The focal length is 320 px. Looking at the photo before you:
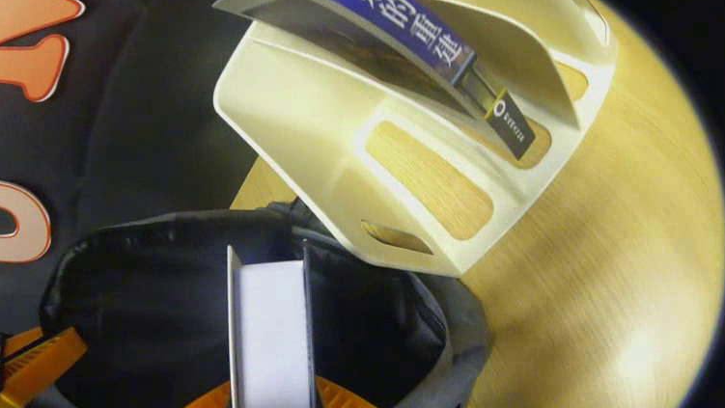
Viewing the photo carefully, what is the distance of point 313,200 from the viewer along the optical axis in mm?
190

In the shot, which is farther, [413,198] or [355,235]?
[413,198]

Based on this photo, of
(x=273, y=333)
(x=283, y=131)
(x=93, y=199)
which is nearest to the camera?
(x=273, y=333)

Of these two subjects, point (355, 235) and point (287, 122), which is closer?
point (355, 235)

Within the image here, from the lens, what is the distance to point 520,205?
240 mm

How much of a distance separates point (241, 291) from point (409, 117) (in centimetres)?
29.1

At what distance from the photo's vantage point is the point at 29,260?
0.331m

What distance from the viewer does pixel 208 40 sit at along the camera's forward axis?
1.155 ft

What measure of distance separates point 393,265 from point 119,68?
1.435 feet

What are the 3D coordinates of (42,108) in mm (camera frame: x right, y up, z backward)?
(-407, 187, -236)

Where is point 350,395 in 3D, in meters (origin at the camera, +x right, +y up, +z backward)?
(0.001, -0.088, -0.106)

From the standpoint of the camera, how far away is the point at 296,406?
0.319ft

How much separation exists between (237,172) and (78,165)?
11.82 inches

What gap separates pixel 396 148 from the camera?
1.145 feet

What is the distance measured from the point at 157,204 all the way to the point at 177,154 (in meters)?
0.127

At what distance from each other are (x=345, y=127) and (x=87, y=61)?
360mm

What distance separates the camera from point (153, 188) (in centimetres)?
45.5

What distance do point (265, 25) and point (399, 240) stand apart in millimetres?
250

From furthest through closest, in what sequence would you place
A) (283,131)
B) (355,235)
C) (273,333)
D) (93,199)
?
(93,199)
(283,131)
(355,235)
(273,333)

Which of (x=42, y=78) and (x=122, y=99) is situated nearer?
(x=42, y=78)

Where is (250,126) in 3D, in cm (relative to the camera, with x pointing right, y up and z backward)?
(-9.4, 8.1, -25.7)

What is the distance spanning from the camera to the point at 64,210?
34.8 centimetres

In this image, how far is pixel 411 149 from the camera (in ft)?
1.098
